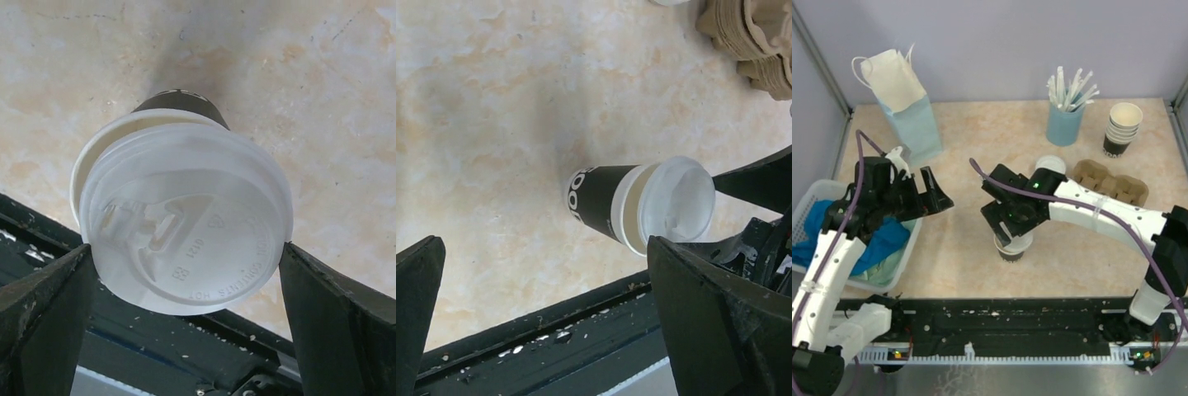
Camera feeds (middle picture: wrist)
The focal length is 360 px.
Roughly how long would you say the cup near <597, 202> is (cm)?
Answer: 13.7 centimeters
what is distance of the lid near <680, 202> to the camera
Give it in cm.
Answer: 30.0 centimeters
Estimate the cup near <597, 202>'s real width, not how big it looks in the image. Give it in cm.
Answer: 6.9 centimeters
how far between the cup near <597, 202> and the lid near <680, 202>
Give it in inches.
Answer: 2.9 inches
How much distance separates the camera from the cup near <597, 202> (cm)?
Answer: 33.6 centimeters
